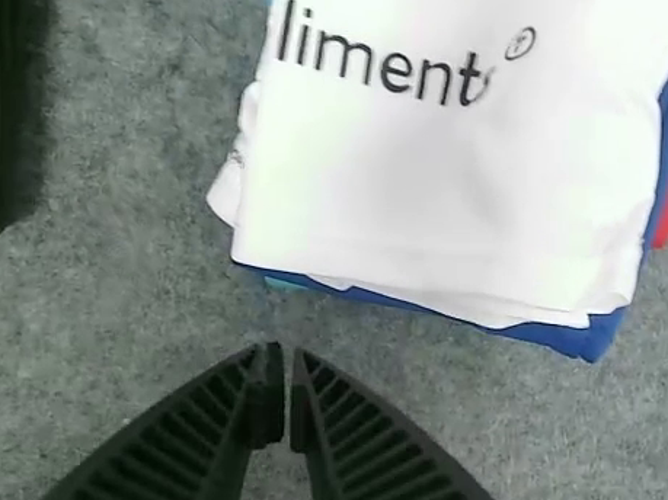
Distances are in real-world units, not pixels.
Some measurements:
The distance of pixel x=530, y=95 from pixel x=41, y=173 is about eighteen centimetres.
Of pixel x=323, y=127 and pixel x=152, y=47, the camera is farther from pixel x=152, y=47.
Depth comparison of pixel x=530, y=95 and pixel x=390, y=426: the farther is pixel x=530, y=95.
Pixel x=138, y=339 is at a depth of twenty-five centimetres.
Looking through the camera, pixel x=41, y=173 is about twenty-five centimetres away.
